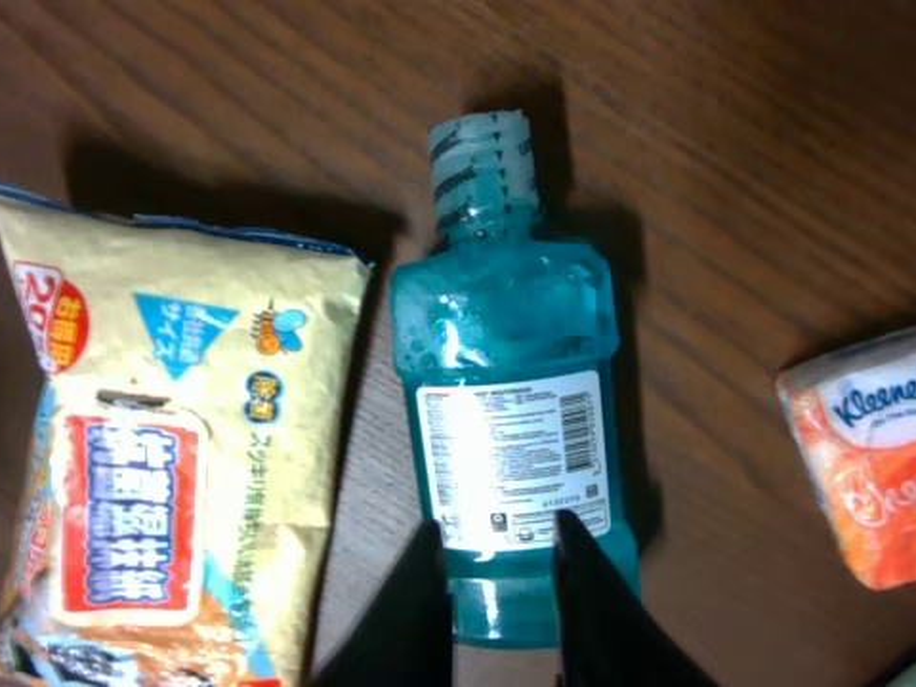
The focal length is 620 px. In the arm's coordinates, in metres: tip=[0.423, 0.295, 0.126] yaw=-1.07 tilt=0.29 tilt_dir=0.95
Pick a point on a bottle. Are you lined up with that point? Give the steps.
Bottle: pixel (502, 344)
Where the gripper would land: (523, 410)
Gap right in the picture ≈ -0.007 m
Gap up in the picture ≈ 0.019 m
Picture right, in the arm's axes = (cos(yaw), sin(yaw)) = (cos(-1.07), sin(-1.07)) = (0.480, -0.877)
Picture up, in the arm's axes = (-sin(yaw), cos(yaw)) = (0.877, 0.480)
Move = gap right · picture right + gap up · picture up = -0.007 · (0.480, -0.877) + 0.019 · (0.877, 0.480) = (0.013, 0.015) m
Target = tip + move = (0.423, 0.295) + (0.013, 0.015) = (0.436, 0.310) m
Length of the move = √(0.013² + 0.015²) = 0.01985 m
Lined up (within 0.02 m)? 0.01985 < 0.02, so yes
